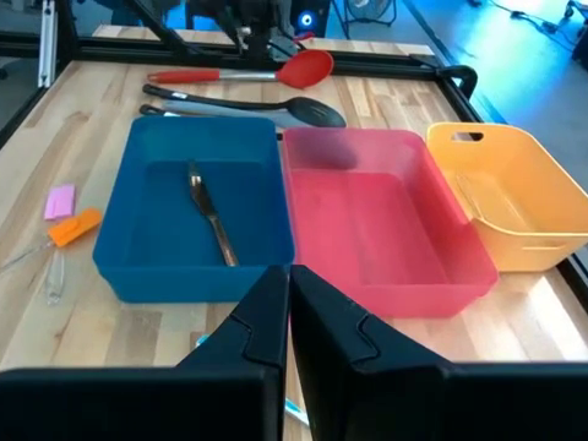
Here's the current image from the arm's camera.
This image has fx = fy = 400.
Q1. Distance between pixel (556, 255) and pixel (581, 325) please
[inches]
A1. The distance is about 3.0 in.

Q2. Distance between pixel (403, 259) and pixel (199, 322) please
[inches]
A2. The distance is about 9.7 in.

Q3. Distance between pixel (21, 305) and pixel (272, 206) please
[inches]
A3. The distance is about 11.7 in.

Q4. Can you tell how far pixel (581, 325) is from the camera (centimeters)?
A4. Roughly 44.4 cm.

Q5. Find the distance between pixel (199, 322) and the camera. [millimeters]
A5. About 384 mm from the camera.

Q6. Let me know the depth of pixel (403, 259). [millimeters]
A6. Its depth is about 482 mm.

